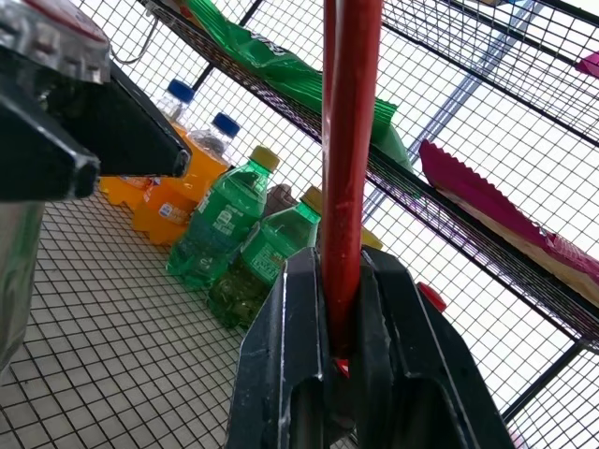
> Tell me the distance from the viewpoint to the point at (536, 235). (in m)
0.155m
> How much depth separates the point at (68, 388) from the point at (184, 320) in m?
0.127m
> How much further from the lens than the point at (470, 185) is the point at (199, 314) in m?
0.199m
